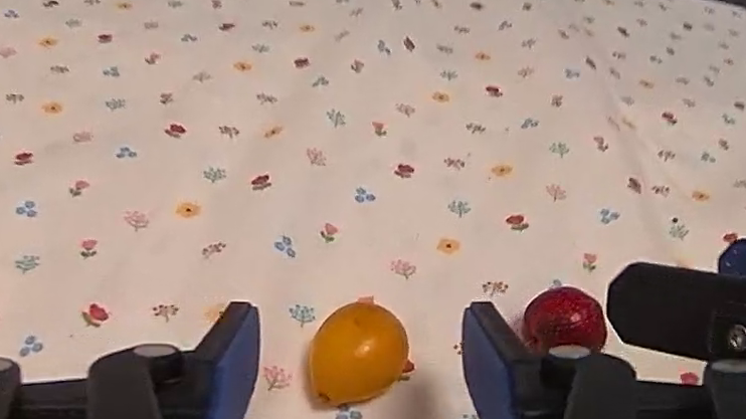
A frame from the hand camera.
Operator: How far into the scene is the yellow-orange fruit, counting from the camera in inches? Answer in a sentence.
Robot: The range from the camera to the yellow-orange fruit is 7 in.
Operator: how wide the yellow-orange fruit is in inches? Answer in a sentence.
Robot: The real width of the yellow-orange fruit is roughly 1 in.
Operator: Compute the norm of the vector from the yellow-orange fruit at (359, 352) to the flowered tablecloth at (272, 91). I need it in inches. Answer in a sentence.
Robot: Taking depth into account, the yellow-orange fruit and the flowered tablecloth are 6 in apart.
